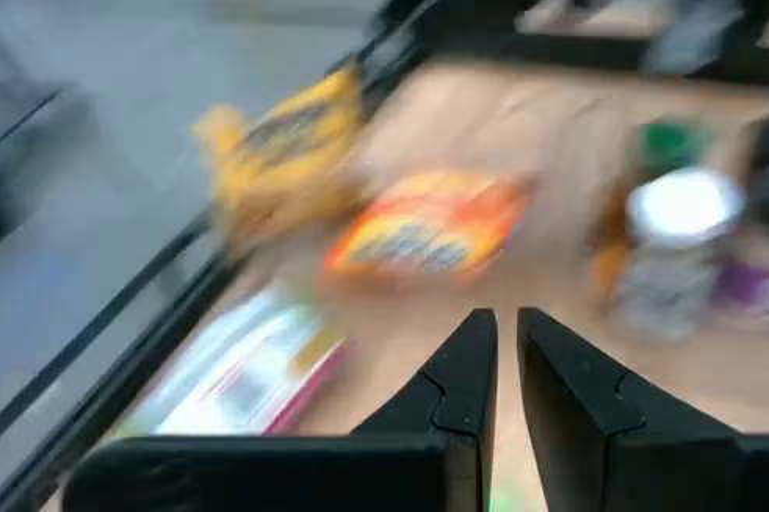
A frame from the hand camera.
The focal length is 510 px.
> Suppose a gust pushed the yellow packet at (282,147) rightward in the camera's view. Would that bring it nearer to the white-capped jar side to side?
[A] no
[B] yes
B
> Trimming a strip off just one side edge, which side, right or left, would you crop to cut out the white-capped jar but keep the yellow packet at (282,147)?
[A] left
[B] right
B
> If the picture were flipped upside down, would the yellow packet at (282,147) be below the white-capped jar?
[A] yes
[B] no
A
